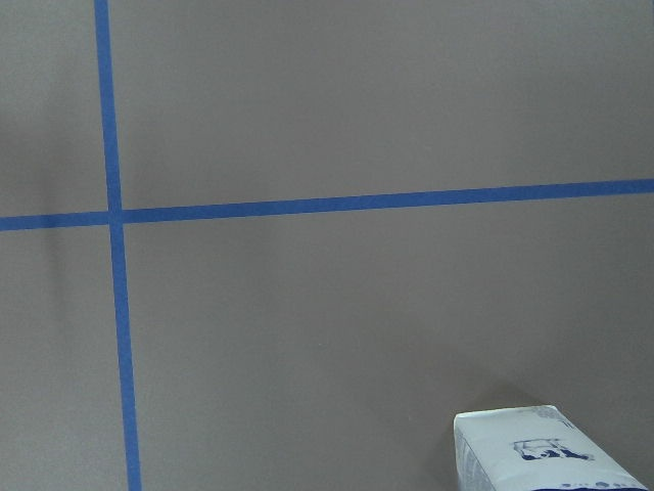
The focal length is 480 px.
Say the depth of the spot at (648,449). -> 345 mm
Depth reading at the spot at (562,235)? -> 342 mm
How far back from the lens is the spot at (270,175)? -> 346 mm
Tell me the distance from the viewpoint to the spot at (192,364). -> 352 mm
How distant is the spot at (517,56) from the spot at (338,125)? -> 136 mm
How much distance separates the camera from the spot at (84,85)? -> 347 mm
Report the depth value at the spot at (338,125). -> 344 mm
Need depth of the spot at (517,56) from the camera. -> 339 mm
